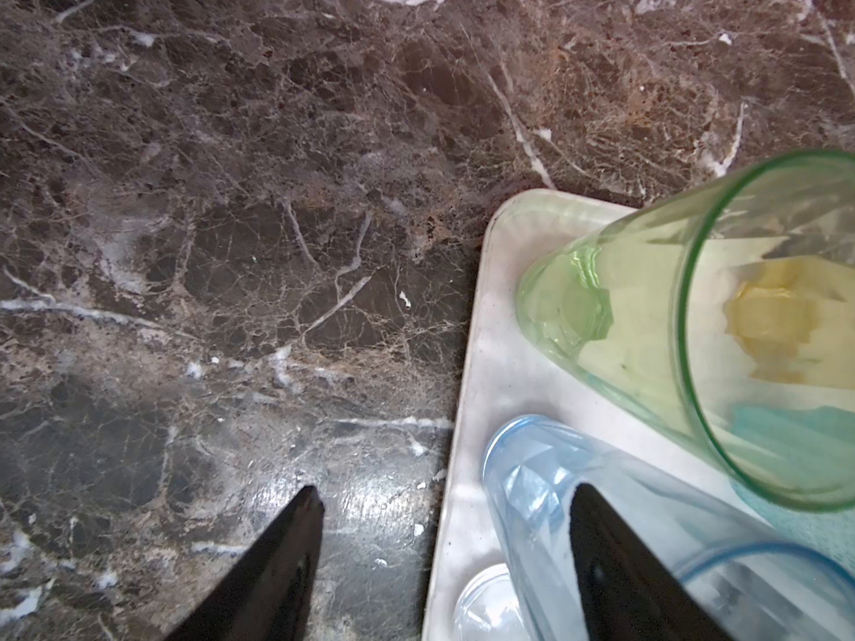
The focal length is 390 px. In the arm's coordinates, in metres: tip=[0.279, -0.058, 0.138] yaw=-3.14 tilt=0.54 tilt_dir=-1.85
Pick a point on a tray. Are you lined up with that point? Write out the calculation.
Tray: pixel (513, 383)
Spot straight below the gripper: (401, 391)
Offset right in the picture ≈ 0.065 m
Offset up in the picture ≈ 0.002 m
Picture right, in the arm's axes = (cos(yaw), sin(yaw)) = (cos(-3.14), sin(-3.14)) = (-1.000, -0.002)
Picture up, in the arm's axes = (-sin(yaw), cos(yaw)) = (0.002, -1.000)
Move = offset right × picture right + offset up × picture up = 0.065 × (-1.000, -0.002) + 0.002 × (0.002, -1.000) = (-0.065, -0.002) m
Goal = tip + move = (0.279, -0.058) + (-0.065, -0.002) = (0.214, -0.060) m
Length of the move = √((-0.065)² + (-0.002)²) = 0.065 m
Lined up (within 0.02 m)? 0.065 ≥ 0.02, so no
